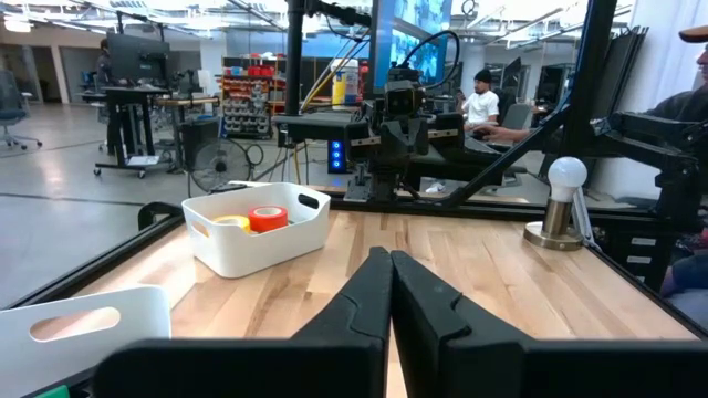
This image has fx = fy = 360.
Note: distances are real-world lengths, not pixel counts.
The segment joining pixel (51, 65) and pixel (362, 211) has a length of 228.0 in.
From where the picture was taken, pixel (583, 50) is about 26.3 in away.
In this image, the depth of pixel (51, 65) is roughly 180.2 in.
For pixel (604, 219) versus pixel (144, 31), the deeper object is pixel (144, 31).
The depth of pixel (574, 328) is 16.2 in.
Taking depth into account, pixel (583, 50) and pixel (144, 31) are 197.3 in apart.
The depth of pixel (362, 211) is 29.4 in.
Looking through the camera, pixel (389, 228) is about 26.4 in away.
